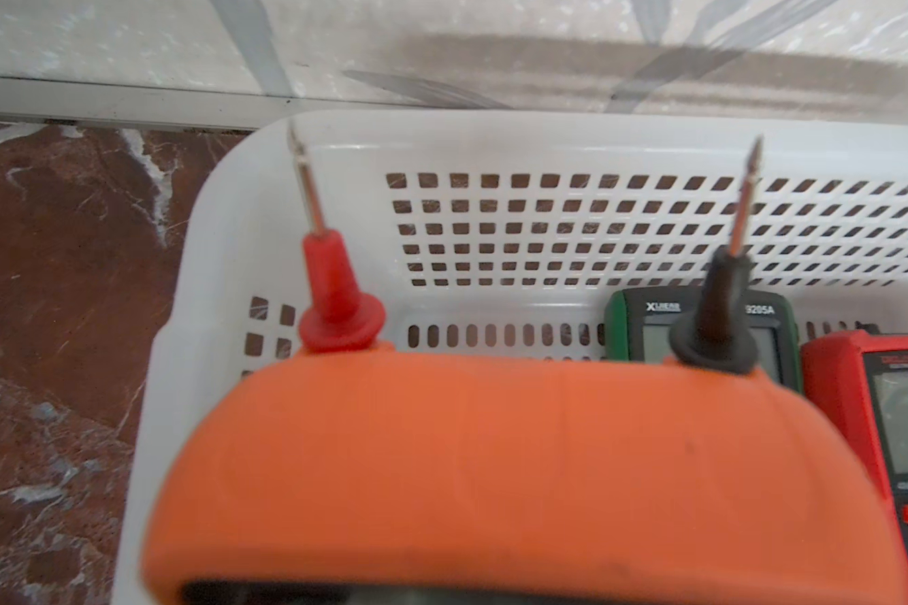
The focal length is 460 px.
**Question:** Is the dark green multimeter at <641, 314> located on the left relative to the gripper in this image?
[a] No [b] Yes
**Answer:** [a] No

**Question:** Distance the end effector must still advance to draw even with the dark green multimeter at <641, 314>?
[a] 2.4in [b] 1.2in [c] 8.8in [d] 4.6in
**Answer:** [d] 4.6in

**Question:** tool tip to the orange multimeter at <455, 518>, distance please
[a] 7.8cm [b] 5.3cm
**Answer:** [b] 5.3cm

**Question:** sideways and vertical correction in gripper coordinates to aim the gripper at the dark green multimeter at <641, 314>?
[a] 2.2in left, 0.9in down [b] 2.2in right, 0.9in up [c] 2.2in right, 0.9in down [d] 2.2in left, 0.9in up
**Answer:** [c] 2.2in right, 0.9in down

